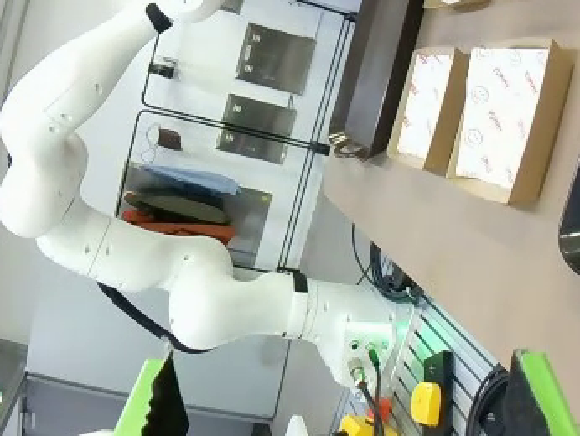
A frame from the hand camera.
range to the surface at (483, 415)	0.71 meters
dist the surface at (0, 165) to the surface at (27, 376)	1.74 meters
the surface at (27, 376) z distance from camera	4.59 meters
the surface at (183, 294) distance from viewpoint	0.95 meters
